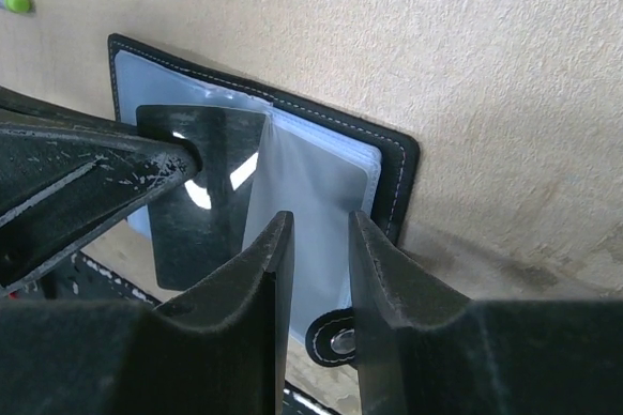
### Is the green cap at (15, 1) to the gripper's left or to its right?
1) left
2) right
1

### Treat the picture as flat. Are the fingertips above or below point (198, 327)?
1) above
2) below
1

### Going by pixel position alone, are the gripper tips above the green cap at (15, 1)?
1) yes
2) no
2

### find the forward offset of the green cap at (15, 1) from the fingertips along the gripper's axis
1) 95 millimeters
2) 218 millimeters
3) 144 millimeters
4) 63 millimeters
3

